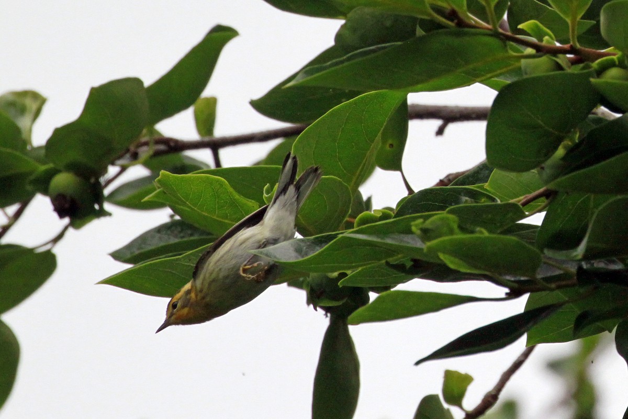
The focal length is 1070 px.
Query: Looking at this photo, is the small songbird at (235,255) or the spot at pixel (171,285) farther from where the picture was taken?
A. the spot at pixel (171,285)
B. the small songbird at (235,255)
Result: B
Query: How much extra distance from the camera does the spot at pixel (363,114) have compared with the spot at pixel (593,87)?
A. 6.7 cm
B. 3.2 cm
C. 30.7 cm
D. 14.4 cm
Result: A
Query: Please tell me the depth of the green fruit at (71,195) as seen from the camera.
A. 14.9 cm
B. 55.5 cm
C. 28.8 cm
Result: B
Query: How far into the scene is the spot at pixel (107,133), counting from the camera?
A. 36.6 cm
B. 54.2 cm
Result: B
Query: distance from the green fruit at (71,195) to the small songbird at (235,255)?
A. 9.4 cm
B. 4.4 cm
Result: A
